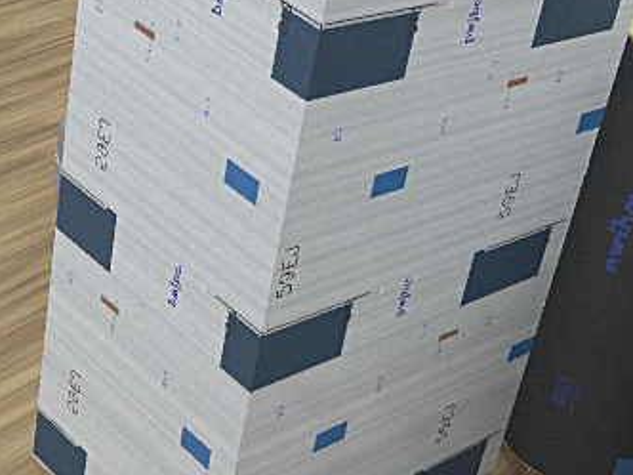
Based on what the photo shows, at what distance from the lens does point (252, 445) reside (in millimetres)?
314

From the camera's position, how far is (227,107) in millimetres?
286

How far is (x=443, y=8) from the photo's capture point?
28.2 centimetres

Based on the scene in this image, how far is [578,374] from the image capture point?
1.244 ft

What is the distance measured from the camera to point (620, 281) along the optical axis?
1.189 ft

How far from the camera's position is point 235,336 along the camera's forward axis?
303 mm

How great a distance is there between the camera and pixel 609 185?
356 millimetres

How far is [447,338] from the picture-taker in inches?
13.68

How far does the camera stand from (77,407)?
0.36 m
